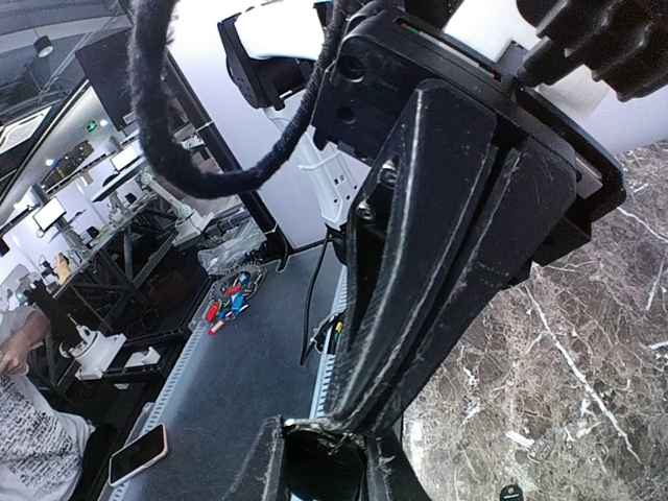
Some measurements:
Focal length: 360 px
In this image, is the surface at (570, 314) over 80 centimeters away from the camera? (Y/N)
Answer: N
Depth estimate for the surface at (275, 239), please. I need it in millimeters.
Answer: Roughly 836 millimeters.
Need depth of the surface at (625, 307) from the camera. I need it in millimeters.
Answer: It's roughly 319 millimeters from the lens.
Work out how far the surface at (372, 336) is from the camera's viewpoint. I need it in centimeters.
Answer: That's 7.1 centimeters.
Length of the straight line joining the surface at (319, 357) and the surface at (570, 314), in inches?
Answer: Around 14.1 inches.
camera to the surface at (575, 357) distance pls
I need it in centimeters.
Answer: Its depth is about 31.8 centimeters.
